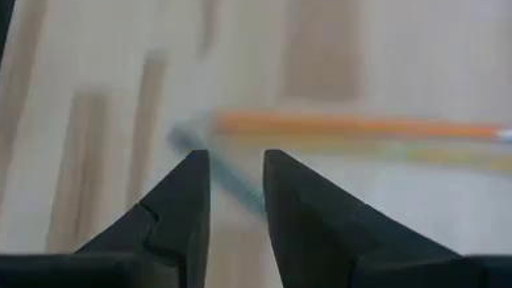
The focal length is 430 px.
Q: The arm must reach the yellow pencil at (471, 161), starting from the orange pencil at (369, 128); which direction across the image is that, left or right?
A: right
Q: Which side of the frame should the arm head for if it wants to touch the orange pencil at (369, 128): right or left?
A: right
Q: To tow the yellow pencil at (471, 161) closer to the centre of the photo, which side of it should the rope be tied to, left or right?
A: left
